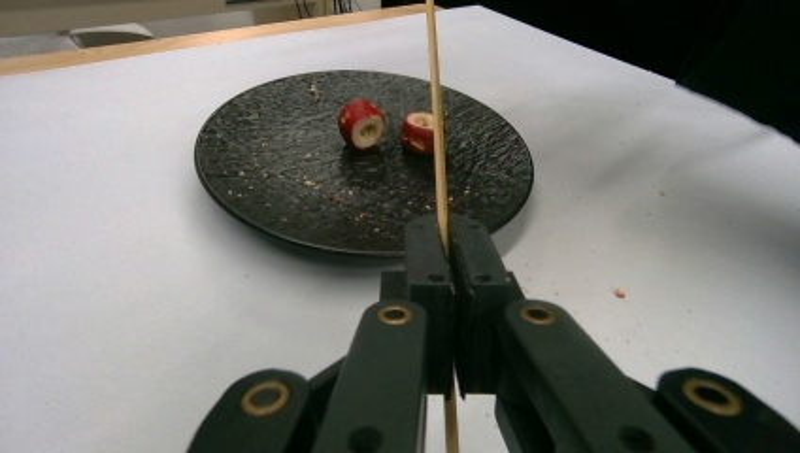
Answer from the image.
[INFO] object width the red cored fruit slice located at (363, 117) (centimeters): 3.0
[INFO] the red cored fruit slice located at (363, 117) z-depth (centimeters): 25.6
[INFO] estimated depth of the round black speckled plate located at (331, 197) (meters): 0.232
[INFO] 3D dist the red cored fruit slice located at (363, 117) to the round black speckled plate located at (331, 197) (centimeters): 5.9
